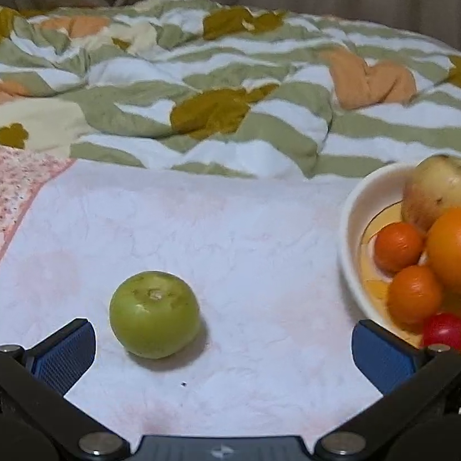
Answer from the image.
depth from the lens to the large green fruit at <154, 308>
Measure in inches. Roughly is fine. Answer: Roughly 9 in.
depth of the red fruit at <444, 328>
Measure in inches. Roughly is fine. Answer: Roughly 8 in.
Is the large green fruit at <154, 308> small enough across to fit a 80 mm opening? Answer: Yes
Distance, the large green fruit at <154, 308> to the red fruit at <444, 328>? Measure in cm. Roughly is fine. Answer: I get 17 cm.
